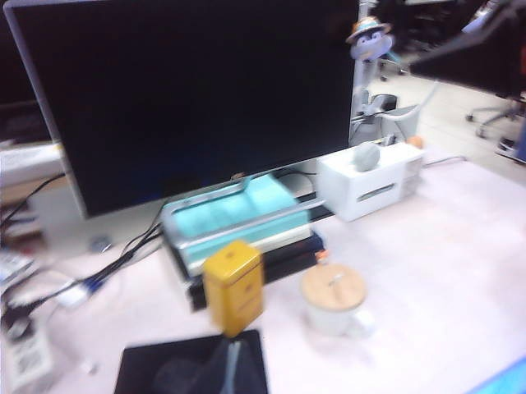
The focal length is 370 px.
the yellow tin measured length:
15 centimeters
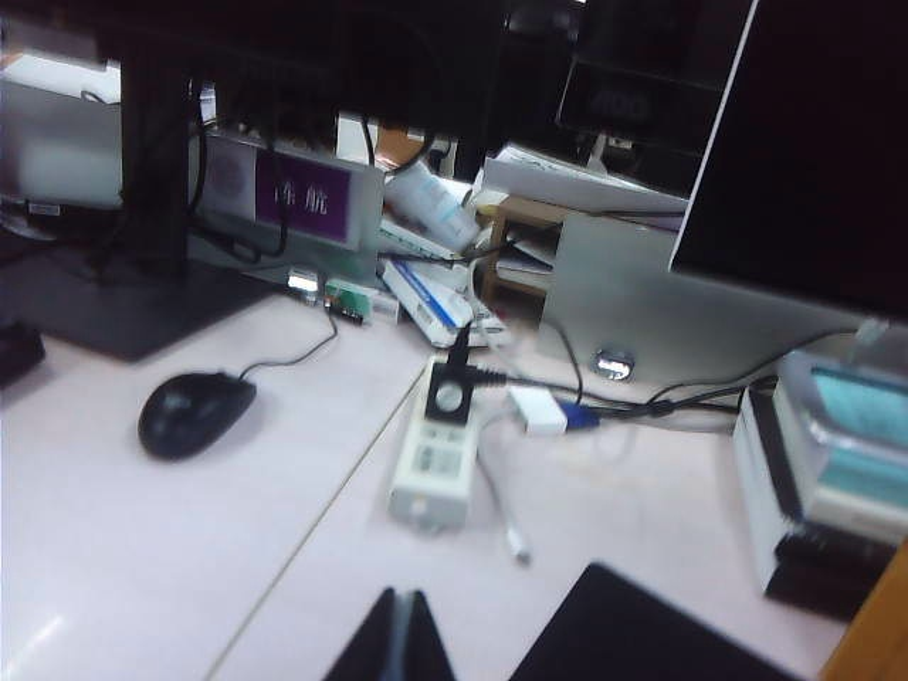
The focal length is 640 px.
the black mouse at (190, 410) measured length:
9 centimeters
